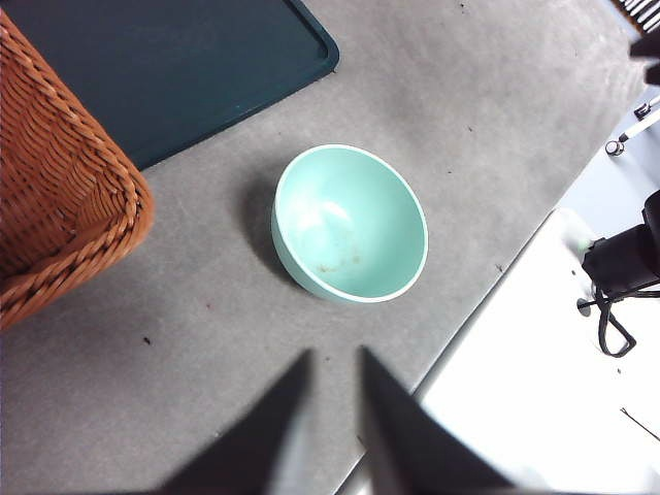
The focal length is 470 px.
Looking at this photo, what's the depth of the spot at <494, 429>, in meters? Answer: The spot at <494, 429> sits about 0.381 m away.
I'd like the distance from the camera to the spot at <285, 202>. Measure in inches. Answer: The camera is 13.6 in from the spot at <285, 202>.
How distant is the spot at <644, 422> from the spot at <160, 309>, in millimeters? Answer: 467 mm
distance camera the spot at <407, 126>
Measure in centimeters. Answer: It's roughly 47.1 cm from the lens.
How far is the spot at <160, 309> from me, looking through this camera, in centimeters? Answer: Depth: 30.0 cm.
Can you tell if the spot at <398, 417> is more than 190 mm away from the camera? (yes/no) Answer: No.
